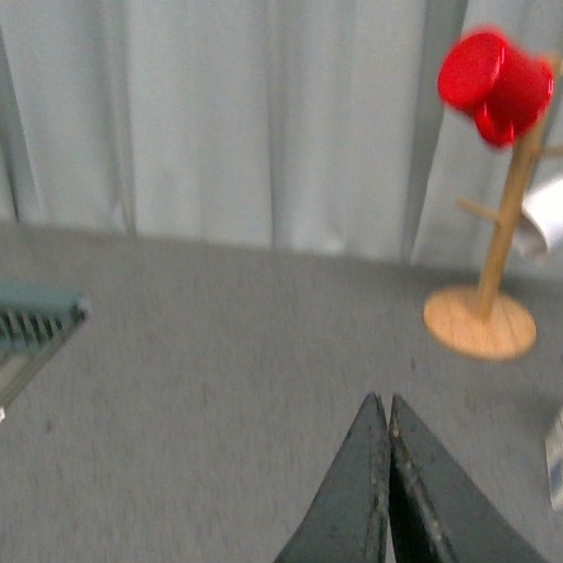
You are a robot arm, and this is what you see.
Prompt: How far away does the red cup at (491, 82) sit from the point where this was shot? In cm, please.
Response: I'd estimate 38.3cm.

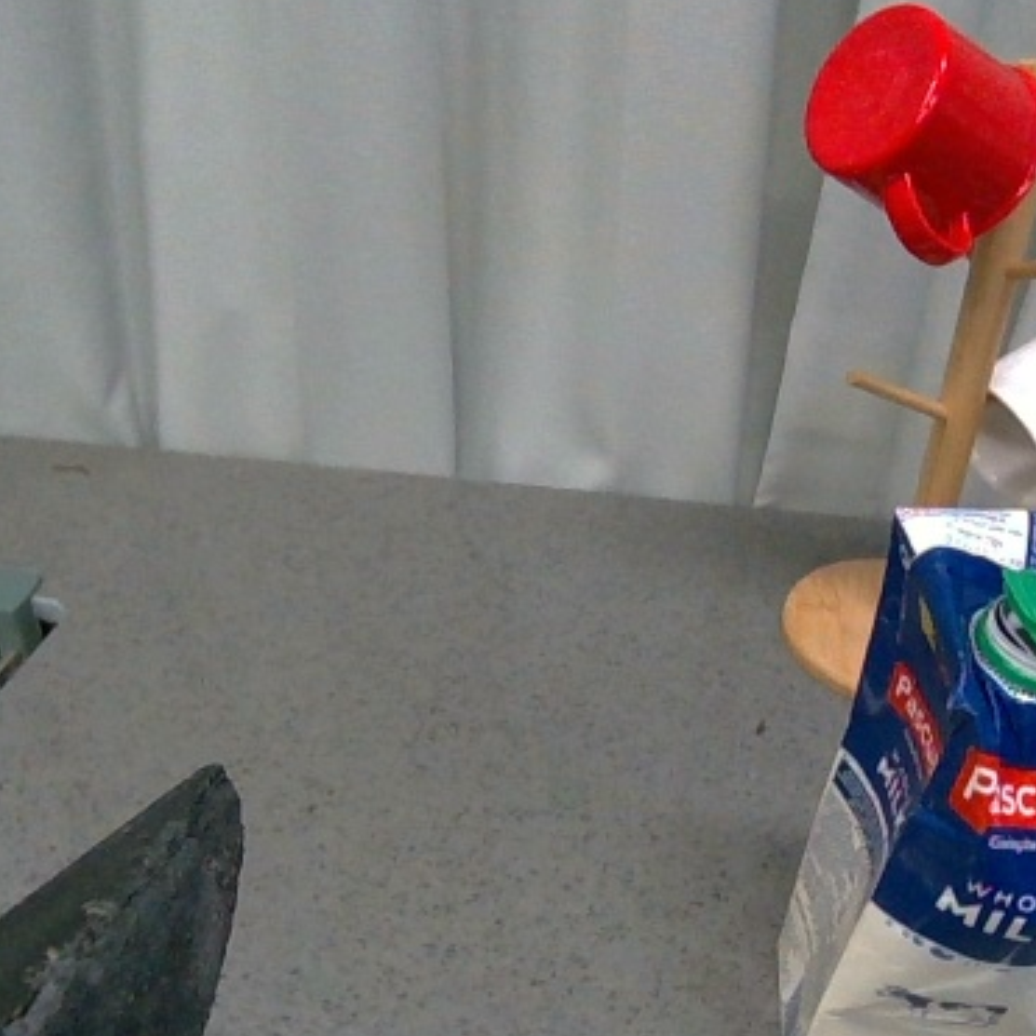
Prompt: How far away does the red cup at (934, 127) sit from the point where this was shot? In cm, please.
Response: I'd estimate 39.7cm.

